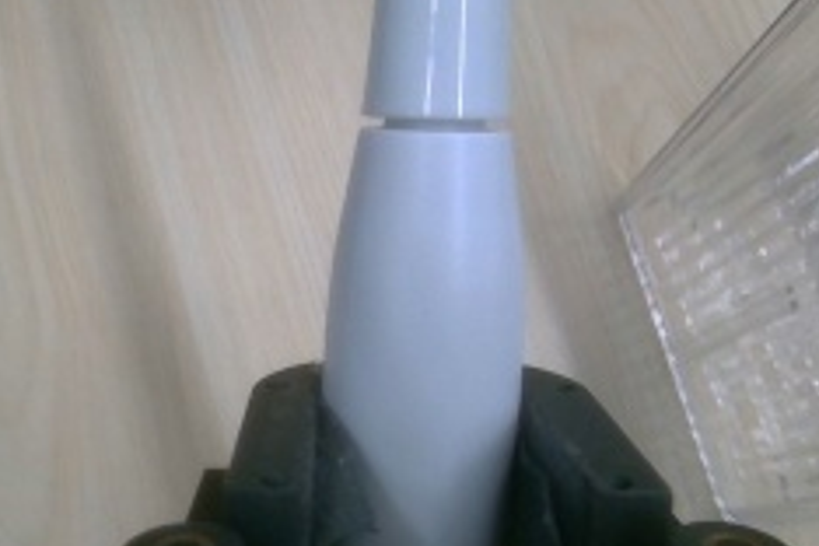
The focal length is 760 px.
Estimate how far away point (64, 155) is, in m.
0.197
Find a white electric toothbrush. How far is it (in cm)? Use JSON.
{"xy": [425, 390], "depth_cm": 8.6}
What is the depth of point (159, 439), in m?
0.185
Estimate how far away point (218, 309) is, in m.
0.194
